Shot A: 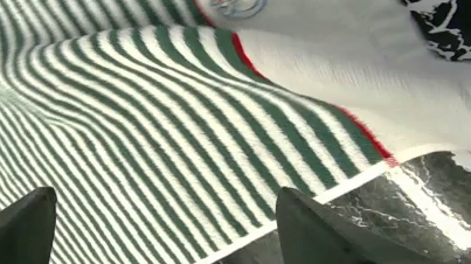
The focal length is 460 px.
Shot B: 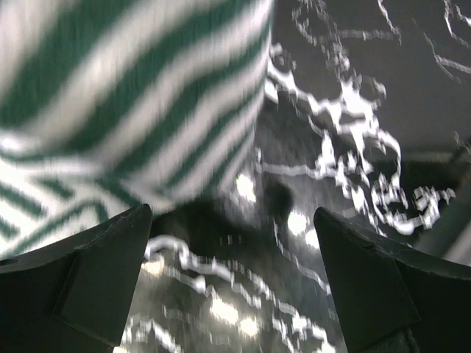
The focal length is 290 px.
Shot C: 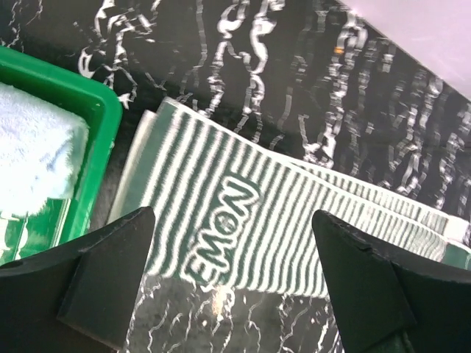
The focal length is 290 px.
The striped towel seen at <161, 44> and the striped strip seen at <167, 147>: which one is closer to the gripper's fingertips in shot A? The striped towel
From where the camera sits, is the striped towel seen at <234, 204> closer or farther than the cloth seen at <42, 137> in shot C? Farther
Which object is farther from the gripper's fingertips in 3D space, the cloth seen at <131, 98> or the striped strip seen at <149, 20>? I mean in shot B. The striped strip
